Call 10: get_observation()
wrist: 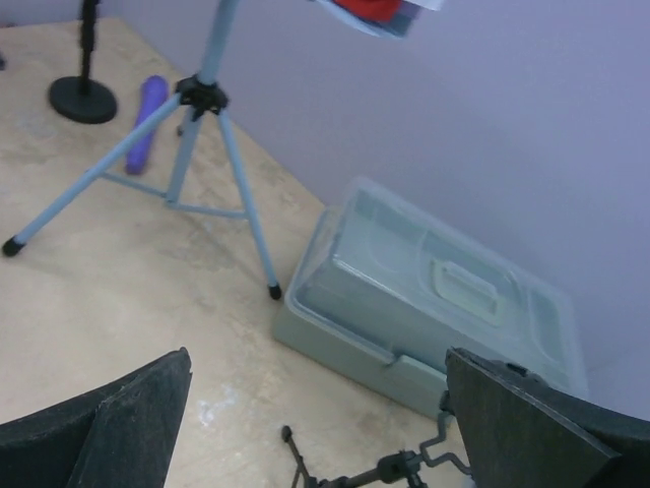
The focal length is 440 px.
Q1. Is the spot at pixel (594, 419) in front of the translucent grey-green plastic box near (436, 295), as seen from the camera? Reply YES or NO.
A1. YES

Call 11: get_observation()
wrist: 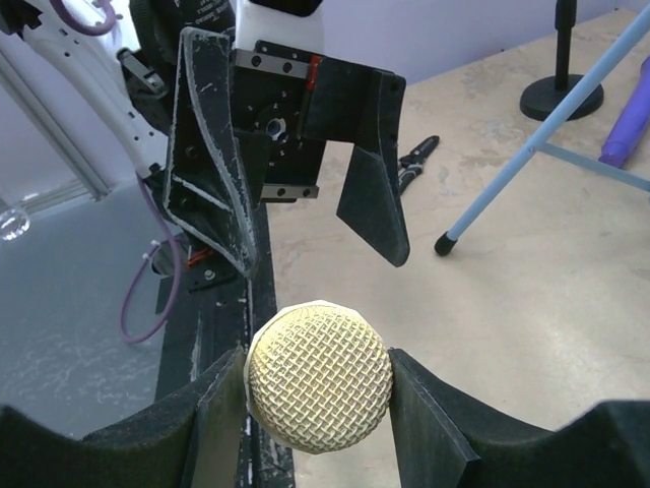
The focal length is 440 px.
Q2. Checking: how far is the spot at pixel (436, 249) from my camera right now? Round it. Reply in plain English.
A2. Looking through the camera, the spot at pixel (436, 249) is about 20 inches away.

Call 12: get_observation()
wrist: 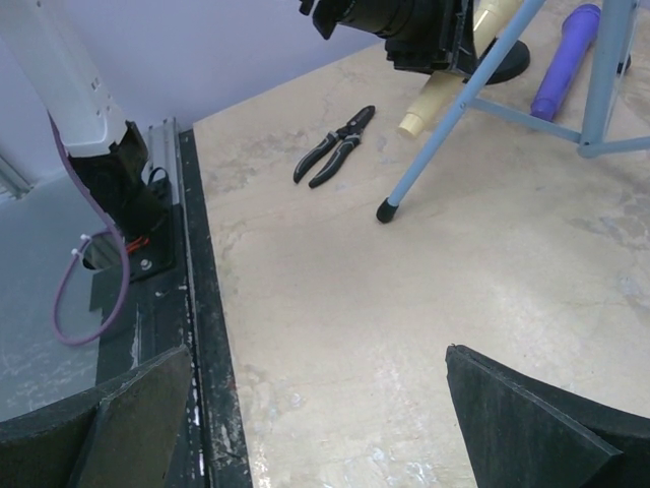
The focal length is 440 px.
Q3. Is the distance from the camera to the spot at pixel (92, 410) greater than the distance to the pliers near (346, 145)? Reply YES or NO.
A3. NO

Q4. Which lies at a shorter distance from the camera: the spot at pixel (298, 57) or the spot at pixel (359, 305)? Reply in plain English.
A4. In the comparison between the spot at pixel (298, 57) and the spot at pixel (359, 305), the closer to the camera is the spot at pixel (359, 305).

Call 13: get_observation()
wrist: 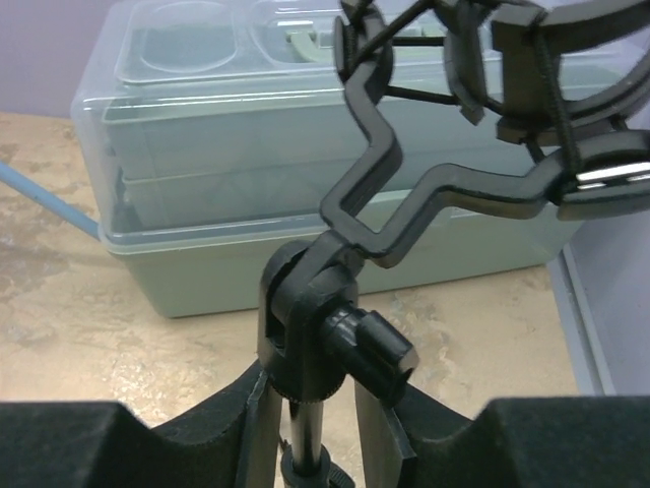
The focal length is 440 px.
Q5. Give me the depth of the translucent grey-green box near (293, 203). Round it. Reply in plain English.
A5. Along the camera's viewing axis, the translucent grey-green box near (293, 203) is 13 inches out.

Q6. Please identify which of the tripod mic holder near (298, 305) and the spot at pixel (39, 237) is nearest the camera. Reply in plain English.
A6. In this photo, of the tripod mic holder near (298, 305) and the spot at pixel (39, 237), the one closer to the camera is the tripod mic holder near (298, 305).

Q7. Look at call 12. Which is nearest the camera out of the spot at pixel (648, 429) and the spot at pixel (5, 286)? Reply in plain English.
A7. Comparing the spot at pixel (648, 429) with the spot at pixel (5, 286), the nearer to the camera is the spot at pixel (648, 429).

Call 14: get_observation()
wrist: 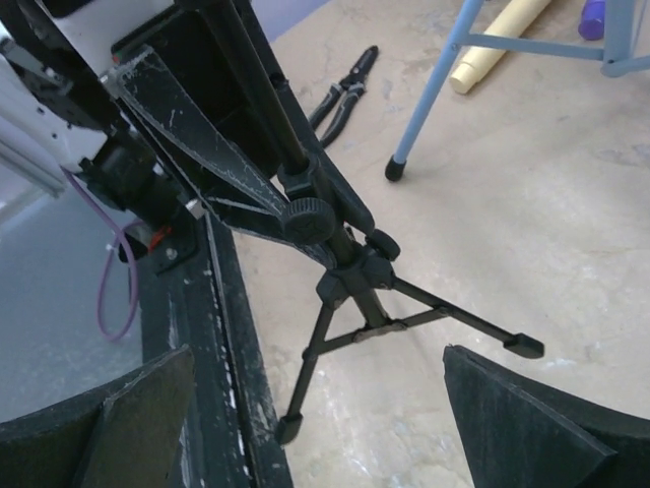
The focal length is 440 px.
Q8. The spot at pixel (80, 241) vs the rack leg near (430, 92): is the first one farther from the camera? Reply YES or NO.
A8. YES

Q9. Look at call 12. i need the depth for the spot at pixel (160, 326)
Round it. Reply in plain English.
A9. The estimated depth of the spot at pixel (160, 326) from the camera is 19 inches.

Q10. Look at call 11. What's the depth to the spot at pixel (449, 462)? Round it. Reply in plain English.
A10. The spot at pixel (449, 462) sits 3 inches from the camera.

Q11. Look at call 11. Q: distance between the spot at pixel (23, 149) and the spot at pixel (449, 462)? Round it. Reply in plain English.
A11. As the crow flies, the spot at pixel (23, 149) to the spot at pixel (449, 462) is 42 inches.

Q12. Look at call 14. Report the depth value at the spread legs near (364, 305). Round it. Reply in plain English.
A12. The camera is separated from the spread legs near (364, 305) by 10 inches.

